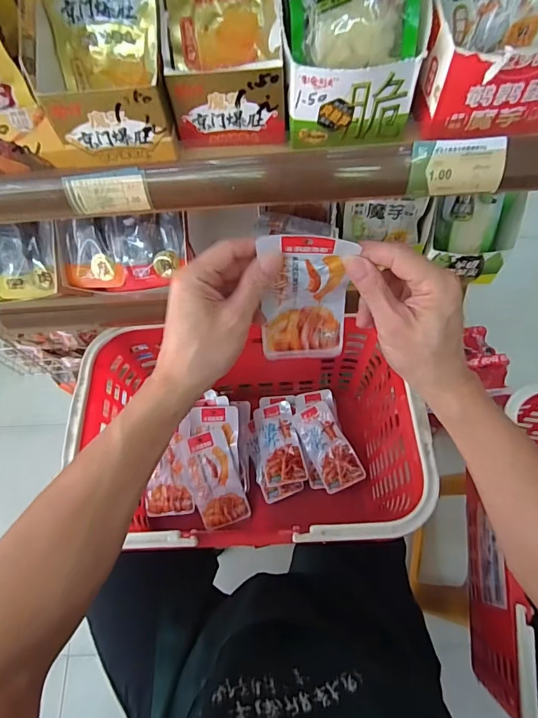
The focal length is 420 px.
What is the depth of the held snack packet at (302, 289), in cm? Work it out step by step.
Endpoints: (309, 235), (309, 358)
Physical size ≈ 10.8 cm
Size in the image = 358 - 235 = 123 px
Depth = focal length * physical size / size in the image = 420 * 10.8 / 123 = 36.9 cm
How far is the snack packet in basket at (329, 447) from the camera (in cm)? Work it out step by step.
Endpoints: (306, 408), (350, 487)
Physical size ≈ 15.2 cm
Size in the image = sqrt((350 - 306)^2 + (487 - 408)^2) = 90 px
Depth = focal length * physical size / size in the image = 420 * 15.2 / 90 = 70.9 cm
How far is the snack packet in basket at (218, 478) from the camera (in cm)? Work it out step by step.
Endpoints: (199, 433), (229, 525)
Physical size ≈ 15.7 cm
Size in the image = sqrt((229 - 199)^2 + (525 - 433)^2) = 97 px
Depth = focal length * physical size / size in the image = 420 * 15.7 / 97 = 68.0 cm
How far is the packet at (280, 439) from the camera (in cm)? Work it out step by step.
Endpoints: (266, 406), (286, 485)
Physical size ≈ 14.3 cm
Size in the image = sqrt((286 - 266)^2 + (485 - 406)^2) = 81 px
Depth = focal length * physical size / size in the image = 420 * 14.3 / 81 = 74.1 cm
